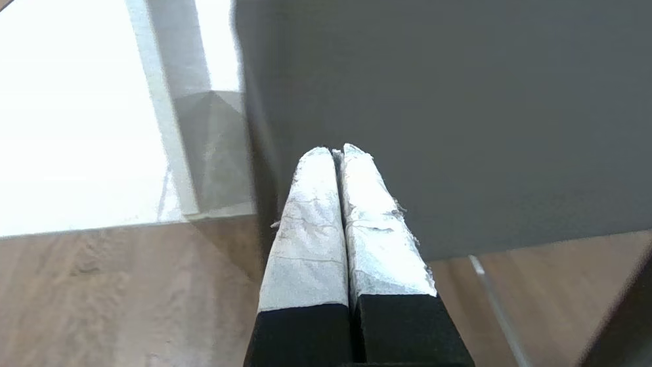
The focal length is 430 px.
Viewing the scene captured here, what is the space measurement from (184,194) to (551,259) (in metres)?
0.84

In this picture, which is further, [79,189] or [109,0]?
[109,0]

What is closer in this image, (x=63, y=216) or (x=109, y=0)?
(x=63, y=216)

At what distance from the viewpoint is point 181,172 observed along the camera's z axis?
92.7 centimetres

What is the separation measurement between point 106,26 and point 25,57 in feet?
1.20

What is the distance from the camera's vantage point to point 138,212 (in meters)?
1.02

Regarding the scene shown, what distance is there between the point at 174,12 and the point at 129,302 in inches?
24.55

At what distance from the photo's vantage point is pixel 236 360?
77.0 centimetres

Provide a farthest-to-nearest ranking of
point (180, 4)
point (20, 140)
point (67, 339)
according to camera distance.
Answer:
1. point (20, 140)
2. point (180, 4)
3. point (67, 339)

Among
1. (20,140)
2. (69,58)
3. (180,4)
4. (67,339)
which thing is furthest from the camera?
(69,58)

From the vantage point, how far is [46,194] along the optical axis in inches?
41.55

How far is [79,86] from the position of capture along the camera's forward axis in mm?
1457

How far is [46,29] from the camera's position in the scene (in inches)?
71.88

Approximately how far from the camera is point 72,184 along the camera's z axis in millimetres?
1083

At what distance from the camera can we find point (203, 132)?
118.9 cm

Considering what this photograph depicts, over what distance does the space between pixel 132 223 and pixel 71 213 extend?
16.7 centimetres

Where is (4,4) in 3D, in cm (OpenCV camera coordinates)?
(-161.2, -89.8, 201.3)

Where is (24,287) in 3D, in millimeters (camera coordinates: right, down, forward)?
(-639, 220, 857)

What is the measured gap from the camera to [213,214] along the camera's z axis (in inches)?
40.41

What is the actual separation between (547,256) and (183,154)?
83.0cm

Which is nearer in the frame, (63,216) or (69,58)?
(63,216)

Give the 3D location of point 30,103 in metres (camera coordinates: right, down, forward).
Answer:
(-1.004, -0.273, 1.373)

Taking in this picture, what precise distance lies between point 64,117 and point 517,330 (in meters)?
1.38
